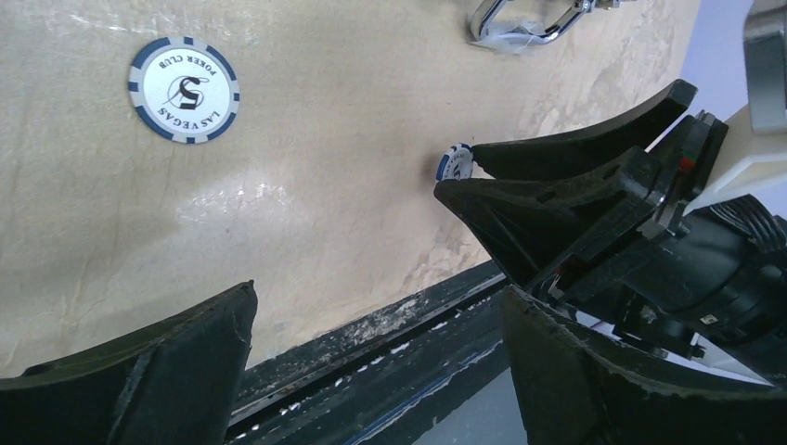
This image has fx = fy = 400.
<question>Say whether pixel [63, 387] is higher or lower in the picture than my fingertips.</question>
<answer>lower</answer>
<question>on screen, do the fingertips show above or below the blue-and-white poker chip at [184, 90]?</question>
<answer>below</answer>
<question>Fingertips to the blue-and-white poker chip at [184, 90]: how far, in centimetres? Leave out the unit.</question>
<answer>10.8</answer>
